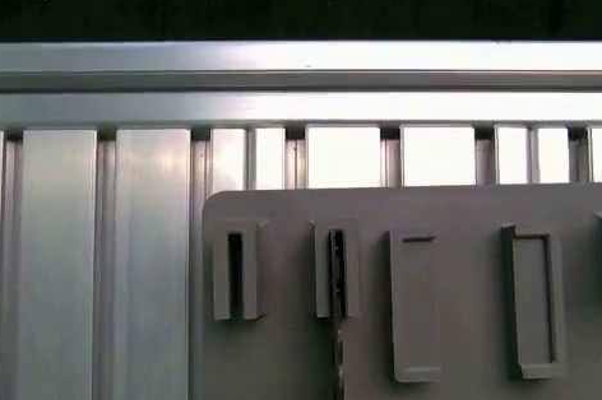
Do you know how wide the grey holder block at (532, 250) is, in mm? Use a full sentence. In reality, the grey holder block at (532, 250) is 20 millimetres wide.
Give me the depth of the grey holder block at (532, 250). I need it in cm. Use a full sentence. In this image, the depth of the grey holder block at (532, 250) is roughly 19.2 centimetres.
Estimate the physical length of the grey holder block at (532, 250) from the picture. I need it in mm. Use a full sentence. The true length of the grey holder block at (532, 250), not its pixel size, is 56 millimetres.
